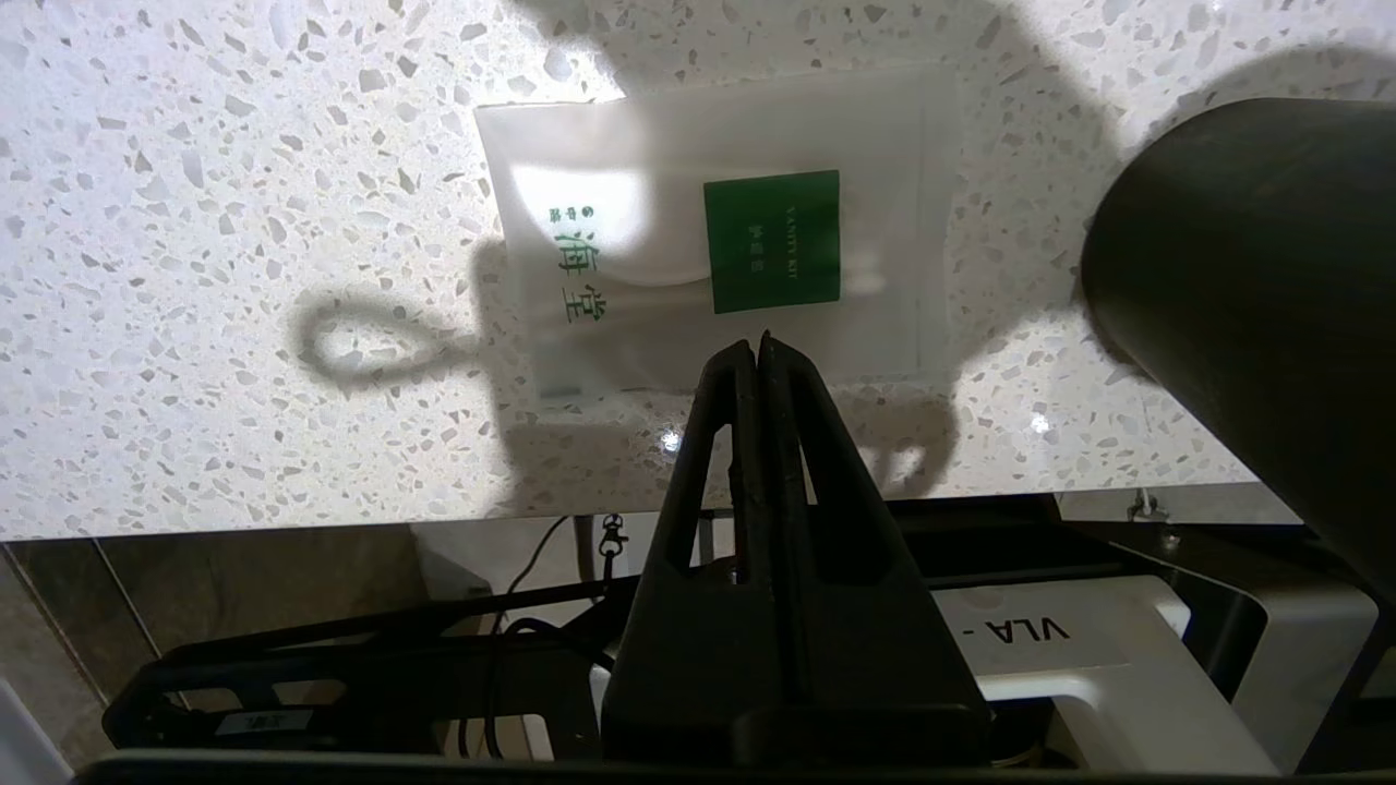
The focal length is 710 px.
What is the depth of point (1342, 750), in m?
0.375
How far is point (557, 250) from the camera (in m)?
0.152
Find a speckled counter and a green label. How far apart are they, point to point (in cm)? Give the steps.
Speckled counter: pixel (164, 218), depth ≈ 15.4 cm
Green label: pixel (720, 230), depth ≈ 15.3 cm
Difference across the image ≈ 12.1 cm
Depth difference = 15.4 − 15.3 = 0.1 cm
Total distance = √(difference across the image² + depth difference²) = √(12.1² + 0.1²) = 12.1 cm
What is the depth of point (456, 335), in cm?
16.9
